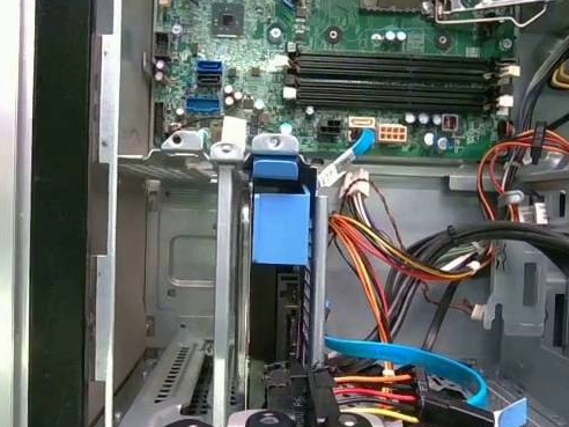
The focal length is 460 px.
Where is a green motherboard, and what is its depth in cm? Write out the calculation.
Location: (313, 13)
Edge pixels: (156, 36), (513, 48)
Apparent size = sqrt((513 - 156)**2 + (48 - 36)**2) = 357 px
Real size ~ 24.7 cm
Depth = focal length * real size / apparent size = 460 * 24.7 / 357 = 31.8 cm
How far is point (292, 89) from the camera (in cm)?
29.6
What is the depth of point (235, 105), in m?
0.314
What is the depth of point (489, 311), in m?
0.279
